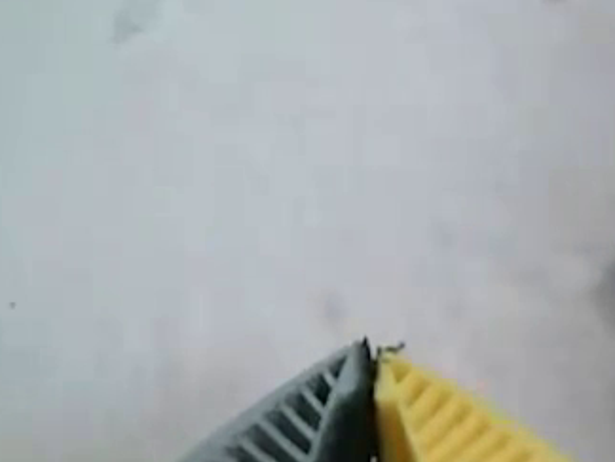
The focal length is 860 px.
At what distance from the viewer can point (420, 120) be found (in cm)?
24.2

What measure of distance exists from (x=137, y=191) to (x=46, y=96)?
0.06 m

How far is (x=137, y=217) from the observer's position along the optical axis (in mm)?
252

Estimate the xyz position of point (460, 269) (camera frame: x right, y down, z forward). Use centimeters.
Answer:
(3.9, 1.0, 21.5)

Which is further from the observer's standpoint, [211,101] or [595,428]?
[211,101]

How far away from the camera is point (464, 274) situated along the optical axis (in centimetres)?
21.5

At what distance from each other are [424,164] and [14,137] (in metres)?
0.13

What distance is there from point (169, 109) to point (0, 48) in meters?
0.08

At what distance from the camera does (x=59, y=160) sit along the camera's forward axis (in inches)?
10.75

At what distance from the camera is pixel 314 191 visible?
0.784 feet

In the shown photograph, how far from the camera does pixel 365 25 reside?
0.27 m

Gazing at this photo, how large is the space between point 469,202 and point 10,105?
0.16m

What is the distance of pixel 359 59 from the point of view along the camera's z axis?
0.26 metres

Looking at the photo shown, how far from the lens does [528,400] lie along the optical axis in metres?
0.19

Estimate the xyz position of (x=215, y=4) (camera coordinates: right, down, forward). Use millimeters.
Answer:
(-30, -75, 289)

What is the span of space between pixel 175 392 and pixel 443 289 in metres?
0.07

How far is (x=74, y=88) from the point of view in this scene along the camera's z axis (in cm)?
28.7

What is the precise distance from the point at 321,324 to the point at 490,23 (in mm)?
106

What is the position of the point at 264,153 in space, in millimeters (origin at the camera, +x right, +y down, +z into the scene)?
(-12, -22, 250)
